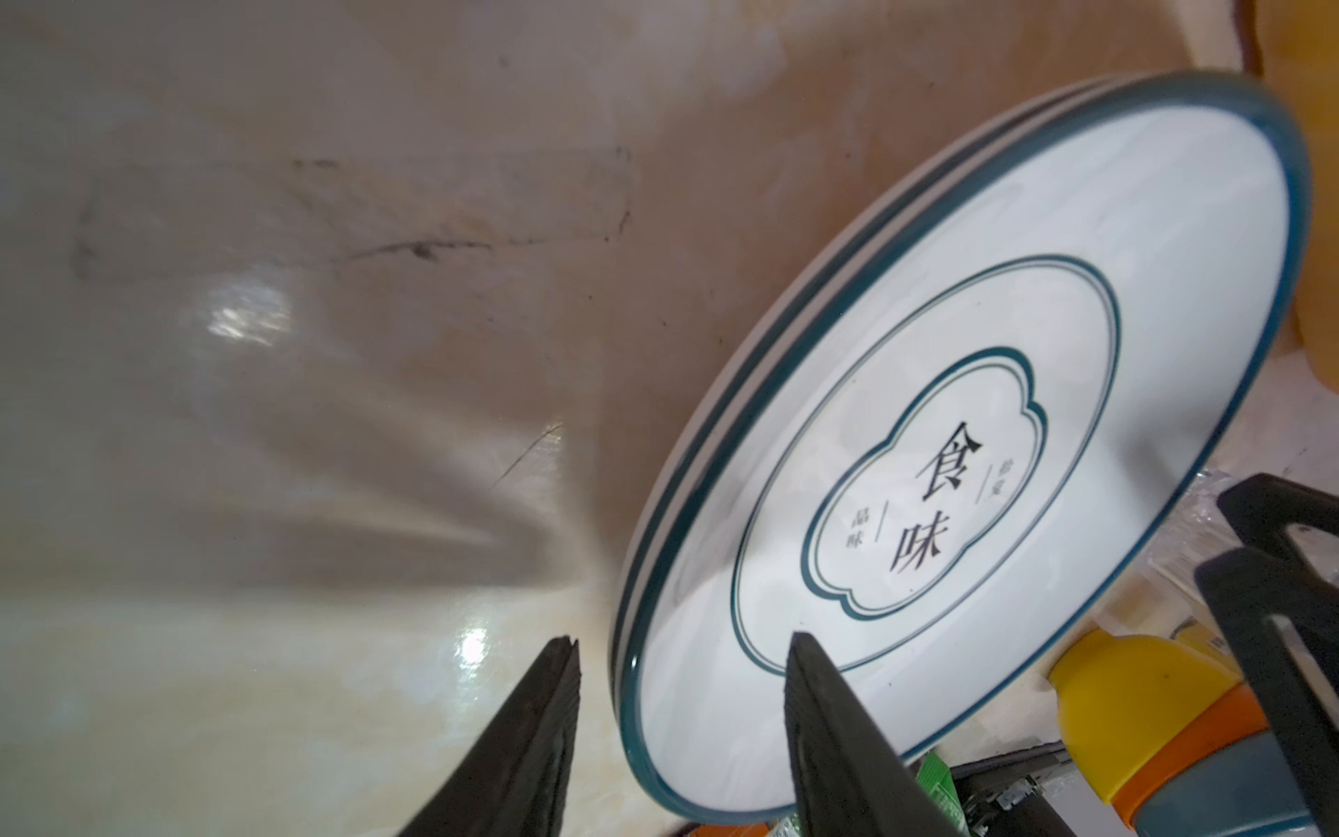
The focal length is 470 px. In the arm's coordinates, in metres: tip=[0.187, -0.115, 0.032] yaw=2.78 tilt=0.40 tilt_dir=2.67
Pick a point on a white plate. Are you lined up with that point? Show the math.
White plate: at (978, 423)
Where the gripper would land: (666, 658)
Error right in the image ~ 0.093 m
Error up in the image ~ 0.026 m
Image right, in the arm's axes = (cos(yaw), sin(yaw)) = (cos(2.78), sin(2.78)) = (-0.935, 0.354)
Image up, in the arm's axes = (-sin(yaw), cos(yaw)) = (-0.354, -0.935)
Move = error right * image right + error up * image up = 0.093 * (-0.935, 0.354) + 0.026 * (-0.354, -0.935) = (-0.096, 0.009) m
Goal = tip + move = (0.187, -0.115) + (-0.096, 0.009) = (0.091, -0.106) m
Length of the move = sqrt((-0.096)**2 + 0.009**2) = 0.096 m
Lined up (within 0.02 m)? 0.096 >= 0.02, so no
